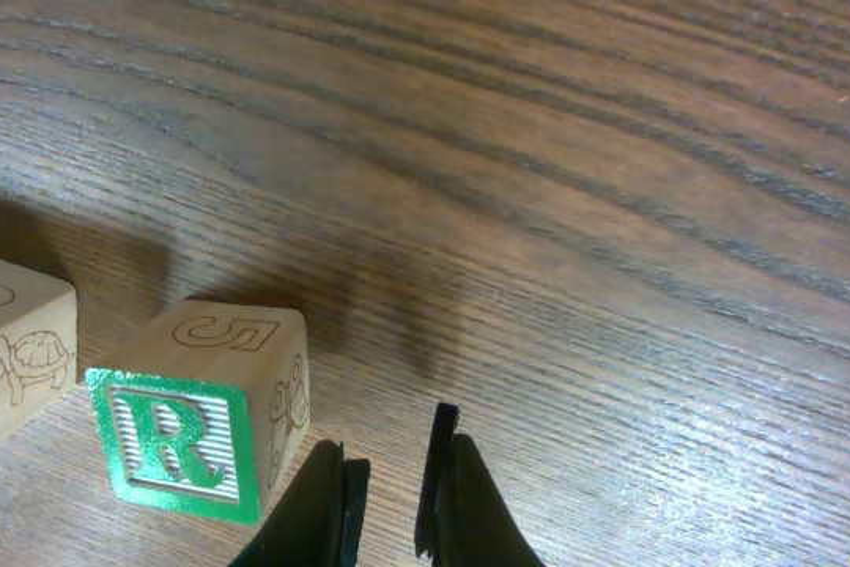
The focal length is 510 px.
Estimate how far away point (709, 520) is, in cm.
10.6
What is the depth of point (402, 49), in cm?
8.6
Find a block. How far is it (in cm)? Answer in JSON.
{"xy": [199, 388], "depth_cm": 8.5}
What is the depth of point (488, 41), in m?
0.082
